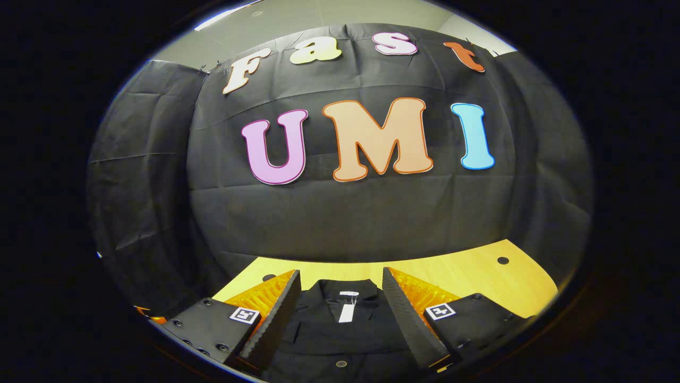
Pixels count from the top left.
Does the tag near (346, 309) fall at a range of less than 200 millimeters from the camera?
No.
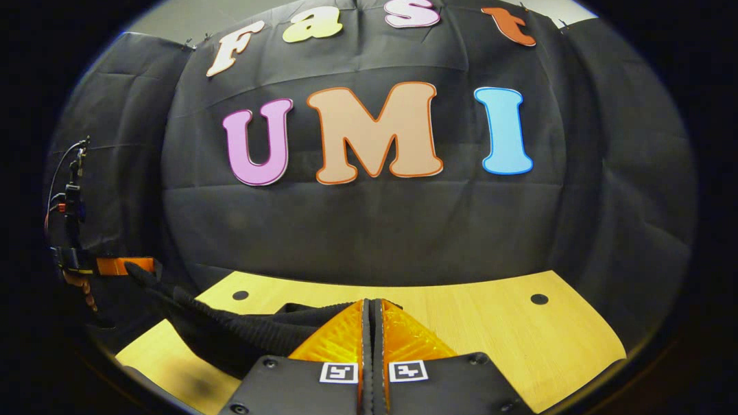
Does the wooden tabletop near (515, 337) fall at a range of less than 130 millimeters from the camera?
No.
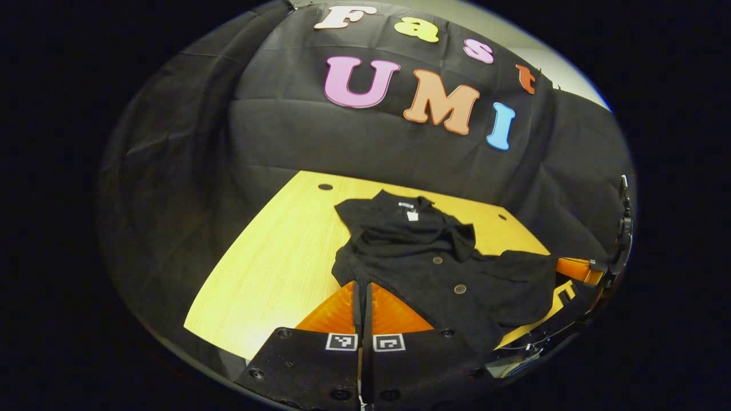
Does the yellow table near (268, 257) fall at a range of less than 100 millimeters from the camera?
No.
